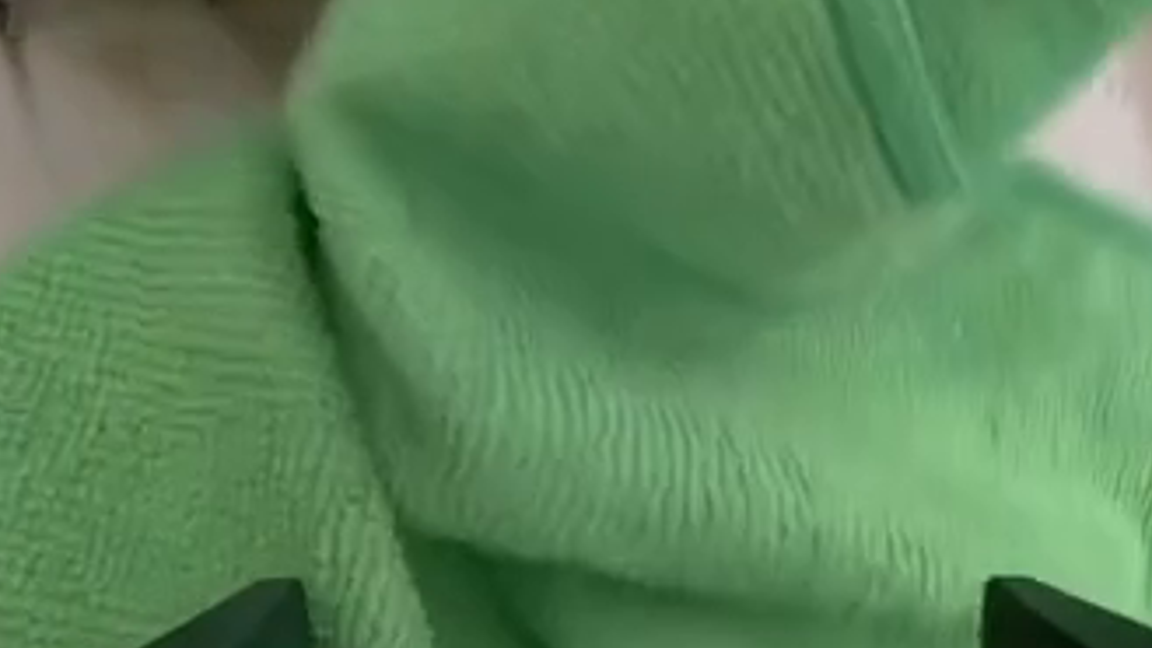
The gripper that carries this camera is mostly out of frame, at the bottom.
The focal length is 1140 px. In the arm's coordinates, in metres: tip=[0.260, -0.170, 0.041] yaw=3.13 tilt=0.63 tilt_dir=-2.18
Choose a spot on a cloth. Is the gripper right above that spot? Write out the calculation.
Cloth: at (621, 352)
Going straight down, the gripper lands at: (593, 622)
Offset right in the picture ≈ -0.001 m
Offset up in the picture ≈ 0.027 m
Picture right, in the arm's axes = (cos(yaw), sin(yaw)) = (cos(3.13), sin(3.13)) = (-1.000, 0.012)
Picture up, in the arm's axes = (-sin(yaw), cos(yaw)) = (-0.012, -1.000)
Move = offset right × picture right + offset up × picture up = -0.001 × (-1.000, 0.012) + 0.027 × (-0.012, -1.000) = (0.001, -0.027) m
Goal = tip + move = (0.260, -0.170) + (0.001, -0.027) = (0.261, -0.197) m
Length of the move = √(0.001² + (-0.027)²) = 0.027 m
Lined up (within 0.02 m)? 0.027 ≥ 0.02, so no
